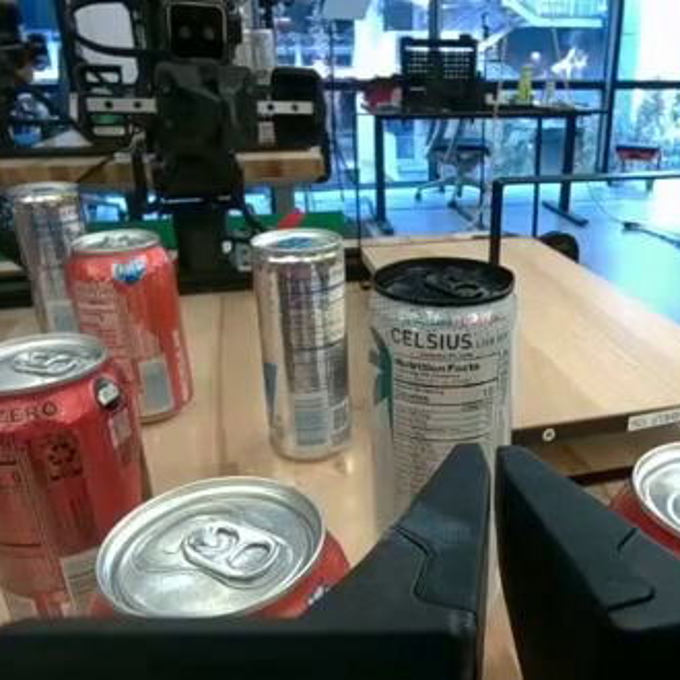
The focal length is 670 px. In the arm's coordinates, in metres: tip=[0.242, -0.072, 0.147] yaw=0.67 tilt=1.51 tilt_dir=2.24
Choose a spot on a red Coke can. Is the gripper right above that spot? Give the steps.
Red Coke can: pixel (120, 264)
Going straight down, the gripper lands: below the picture
Offset right in the picture ≈ -0.205 m
Offset up in the picture ≈ 0.309 m
Picture right, in the arm's axes = (cos(yaw), sin(yaw)) = (cos(0.67), sin(0.67)) = (0.784, 0.621)
Picture up, in the arm's axes = (-sin(yaw), cos(yaw)) = (-0.621, 0.784)
Move = offset right · picture right + offset up · picture up = -0.205 · (0.784, 0.621) + 0.309 · (-0.621, 0.784) = (-0.353, 0.115) m
New position = tip + move = (0.242, -0.072) + (-0.353, 0.115) = (-0.111, 0.043) m
Length of the move = √((-0.353)² + 0.115²) = 0.371 m
Lined up (within 0.02 m)? 0.371 ≥ 0.02, so no
